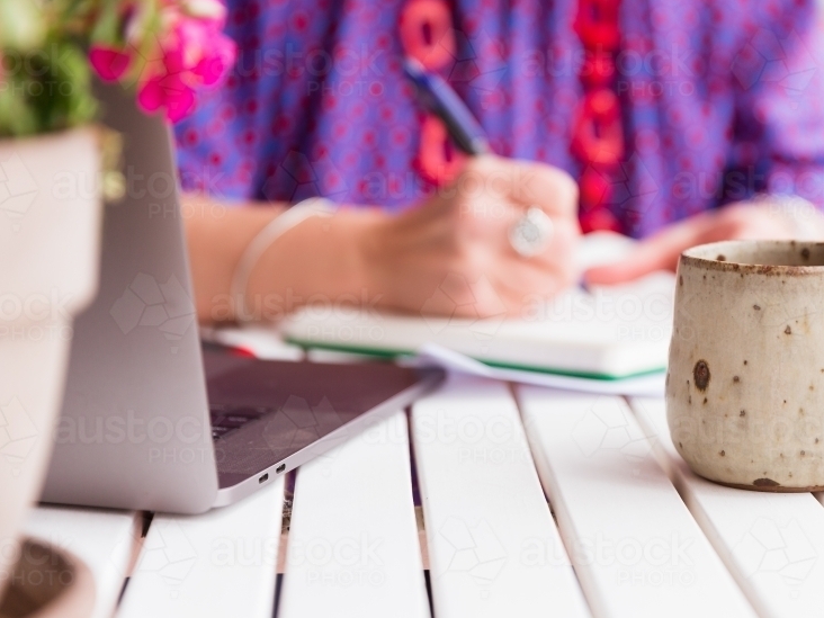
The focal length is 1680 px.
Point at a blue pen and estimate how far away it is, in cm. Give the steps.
Pixel: (447, 108)
Edge pixels: (405, 59), (485, 153)
Apparent size = √((485 − 405)² + (153 − 59)²) = 123 px
Actual size ≈ 7.3 cm
Depth = focal length × actual size ÷ apparent size = 1680 × 7.3 ÷ 123 = 99.7 cm
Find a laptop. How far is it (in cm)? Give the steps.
Pixel: (184, 383)
Edge pixels: (103, 92), (258, 487)
Apparent size = √((258 − 103)² + (487 − 92)²) = 424 px
Actual size ≈ 15.5 cm
Depth = focal length × actual size ÷ apparent size = 1680 × 15.5 ÷ 424 = 61.4 cm
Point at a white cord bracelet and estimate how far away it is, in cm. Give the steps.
Pixel: (265, 244)
Edge pixels: (230, 303), (311, 198)
Apparent size = √((311 − 230)² + (303 − 198)²) = 133 px
Actual size ≈ 7.7 cm
Depth = focal length × actual size ÷ apparent size = 1680 × 7.7 ÷ 133 = 97.3 cm
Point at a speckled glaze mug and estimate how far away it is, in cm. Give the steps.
Pixel: (785, 363)
Edge pixels: (780, 489), (789, 241)
Apparent size = √((789 − 780)² + (489 − 241)²) = 248 px
Actual size ≈ 9.4 cm
Depth = focal length × actual size ÷ apparent size = 1680 × 9.4 ÷ 248 = 63.7 cm
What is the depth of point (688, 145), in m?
1.275
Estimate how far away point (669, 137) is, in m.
1.286
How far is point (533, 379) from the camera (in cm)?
77.5
